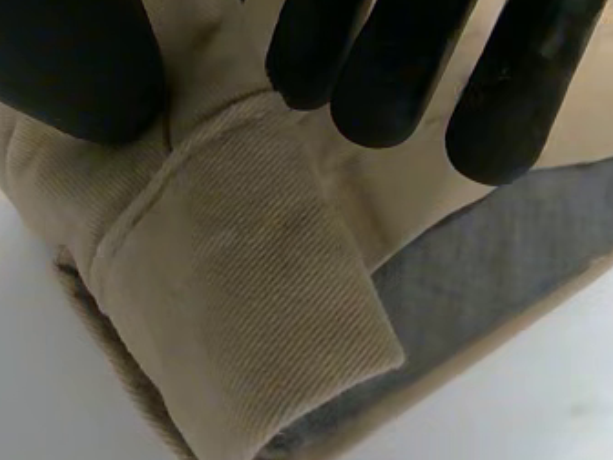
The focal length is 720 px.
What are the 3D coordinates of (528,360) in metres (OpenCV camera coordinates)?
(0.053, 0.031, 0.177)

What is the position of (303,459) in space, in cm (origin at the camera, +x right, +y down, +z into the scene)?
(-0.1, 4.4, 14.5)

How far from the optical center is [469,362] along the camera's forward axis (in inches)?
6.69

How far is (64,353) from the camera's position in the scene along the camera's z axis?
13.5 cm

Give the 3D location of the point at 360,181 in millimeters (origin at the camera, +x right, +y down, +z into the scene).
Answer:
(13, -12, 177)

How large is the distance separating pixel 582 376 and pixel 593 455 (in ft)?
0.06

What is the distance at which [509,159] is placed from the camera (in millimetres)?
119

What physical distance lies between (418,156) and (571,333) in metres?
0.06

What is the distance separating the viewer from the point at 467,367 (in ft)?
0.56

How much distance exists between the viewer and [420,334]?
0.17 meters

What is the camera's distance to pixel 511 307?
180 mm

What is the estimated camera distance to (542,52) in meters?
0.12

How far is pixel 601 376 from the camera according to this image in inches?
7.26

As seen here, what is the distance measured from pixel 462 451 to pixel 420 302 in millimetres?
33

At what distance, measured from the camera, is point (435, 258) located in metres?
0.18
